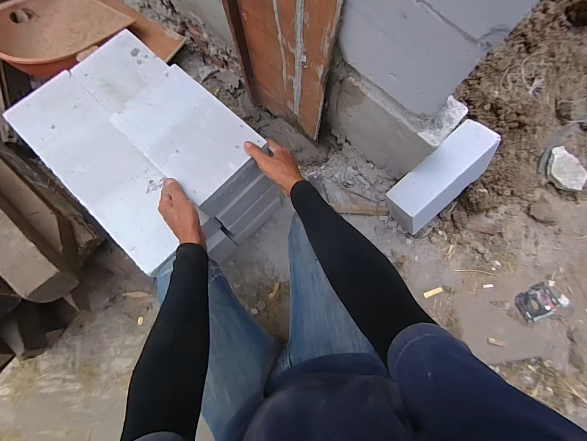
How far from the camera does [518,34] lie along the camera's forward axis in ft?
2.719

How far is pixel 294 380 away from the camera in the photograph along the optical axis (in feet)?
1.530

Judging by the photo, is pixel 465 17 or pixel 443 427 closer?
pixel 443 427

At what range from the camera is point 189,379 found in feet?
1.216

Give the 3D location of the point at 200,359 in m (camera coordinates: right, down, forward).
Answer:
(-0.131, 0.196, 0.395)

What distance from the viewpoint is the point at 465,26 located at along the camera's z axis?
36.7cm

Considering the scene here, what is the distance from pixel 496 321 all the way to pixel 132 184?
103.3 centimetres

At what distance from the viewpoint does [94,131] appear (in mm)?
682

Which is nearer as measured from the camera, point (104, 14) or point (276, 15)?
point (276, 15)

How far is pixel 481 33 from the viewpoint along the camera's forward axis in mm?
361

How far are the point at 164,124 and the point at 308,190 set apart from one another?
0.347 metres

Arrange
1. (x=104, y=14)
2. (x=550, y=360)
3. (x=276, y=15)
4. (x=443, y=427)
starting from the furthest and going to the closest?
(x=104, y=14)
(x=550, y=360)
(x=276, y=15)
(x=443, y=427)

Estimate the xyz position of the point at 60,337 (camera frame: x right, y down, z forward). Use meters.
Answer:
(-0.703, 0.353, 0.846)

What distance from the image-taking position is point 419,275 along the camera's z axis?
0.838 m

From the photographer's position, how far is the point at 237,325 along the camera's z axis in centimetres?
56.5

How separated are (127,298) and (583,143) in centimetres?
148.3

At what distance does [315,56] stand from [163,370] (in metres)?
0.628

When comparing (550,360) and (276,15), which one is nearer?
(276,15)

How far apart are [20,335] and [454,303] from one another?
109.7 centimetres

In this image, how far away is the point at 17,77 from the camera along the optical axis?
0.967m

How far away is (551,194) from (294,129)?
0.821 meters

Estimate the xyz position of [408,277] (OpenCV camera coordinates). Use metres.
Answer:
(0.345, 0.170, 0.841)

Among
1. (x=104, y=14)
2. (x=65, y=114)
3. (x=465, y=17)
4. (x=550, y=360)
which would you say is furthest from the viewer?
(x=104, y=14)
